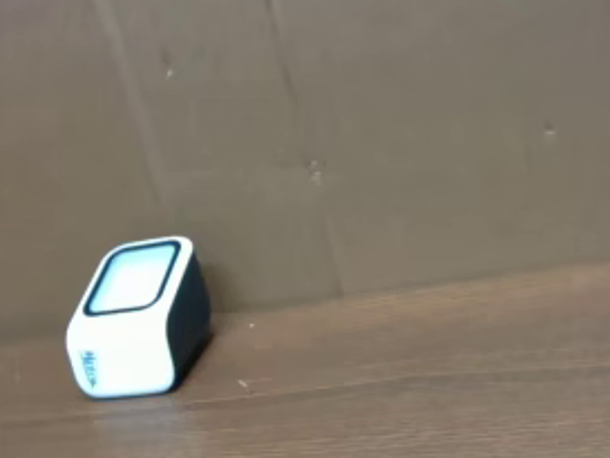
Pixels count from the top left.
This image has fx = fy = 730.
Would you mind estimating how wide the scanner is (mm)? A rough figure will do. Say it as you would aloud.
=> One hundred seventeen millimetres
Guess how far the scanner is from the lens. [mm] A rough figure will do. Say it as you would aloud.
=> Five hundred sixty-one millimetres
